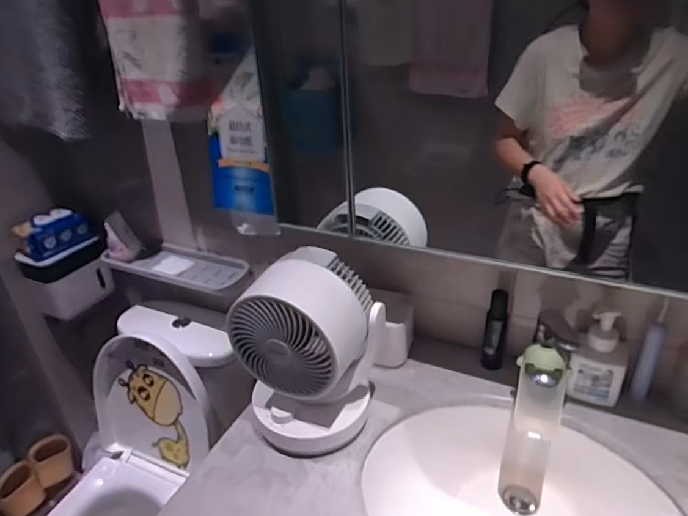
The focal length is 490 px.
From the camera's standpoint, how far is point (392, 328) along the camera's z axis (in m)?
0.924

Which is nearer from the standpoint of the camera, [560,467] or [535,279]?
[560,467]

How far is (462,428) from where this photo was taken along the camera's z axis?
90.3cm

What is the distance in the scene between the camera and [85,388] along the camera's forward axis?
148.9 cm

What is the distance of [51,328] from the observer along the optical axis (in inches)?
53.85

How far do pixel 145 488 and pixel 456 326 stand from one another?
97.5 cm

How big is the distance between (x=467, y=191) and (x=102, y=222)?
1.927 m

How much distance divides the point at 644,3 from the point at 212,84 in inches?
40.91

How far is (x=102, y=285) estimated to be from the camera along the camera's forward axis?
141.7cm

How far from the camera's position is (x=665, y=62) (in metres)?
1.205

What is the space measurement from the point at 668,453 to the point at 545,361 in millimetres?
241

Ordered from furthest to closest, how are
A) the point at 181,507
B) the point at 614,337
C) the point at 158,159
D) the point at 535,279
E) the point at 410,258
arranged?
the point at 158,159 > the point at 410,258 > the point at 535,279 > the point at 614,337 > the point at 181,507

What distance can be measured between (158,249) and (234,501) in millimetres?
790

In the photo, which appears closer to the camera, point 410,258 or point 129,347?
point 410,258

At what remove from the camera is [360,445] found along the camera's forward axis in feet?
2.671

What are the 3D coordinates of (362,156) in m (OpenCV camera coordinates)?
(0.091, -0.513, 2.477)

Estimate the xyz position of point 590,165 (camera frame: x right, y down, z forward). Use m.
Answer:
(0.654, -0.244, 1.296)

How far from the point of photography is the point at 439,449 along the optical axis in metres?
0.890

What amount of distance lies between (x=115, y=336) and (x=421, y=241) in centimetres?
84.3

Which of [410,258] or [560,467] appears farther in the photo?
[410,258]

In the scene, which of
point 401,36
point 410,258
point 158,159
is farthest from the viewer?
point 401,36

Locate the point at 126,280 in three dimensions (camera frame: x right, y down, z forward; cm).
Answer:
(-64.4, 6.8, 144.4)

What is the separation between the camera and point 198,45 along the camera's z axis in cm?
86.4
